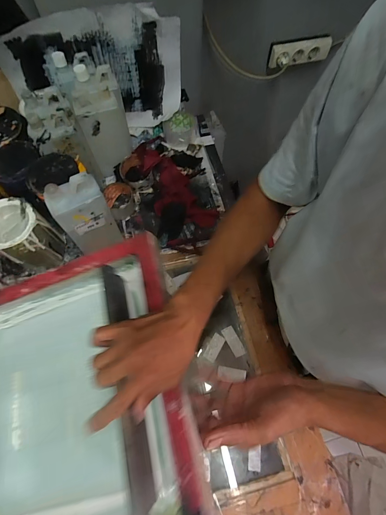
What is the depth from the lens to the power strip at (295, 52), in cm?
87.1
